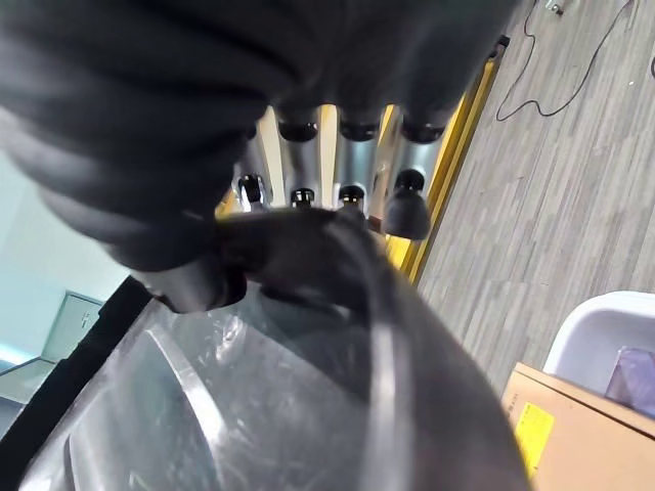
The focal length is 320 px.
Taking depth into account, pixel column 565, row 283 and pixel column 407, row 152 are 44 inches apart.
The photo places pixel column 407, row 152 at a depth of 5 inches.
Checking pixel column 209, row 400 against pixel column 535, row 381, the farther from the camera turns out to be pixel column 535, row 381.
